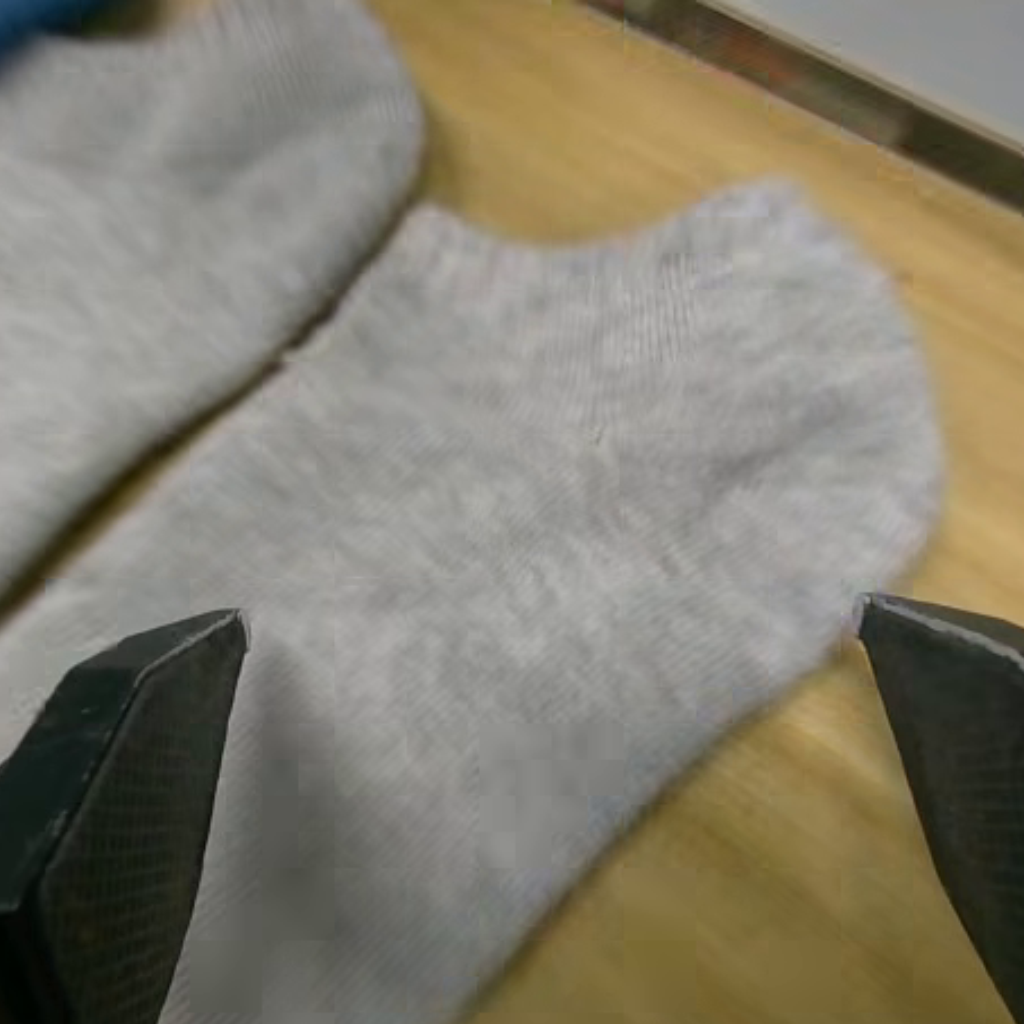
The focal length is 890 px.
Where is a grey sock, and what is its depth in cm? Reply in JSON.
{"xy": [557, 507], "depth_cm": 13.0}
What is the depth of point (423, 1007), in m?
0.106
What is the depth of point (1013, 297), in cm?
14.7
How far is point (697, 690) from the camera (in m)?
0.118
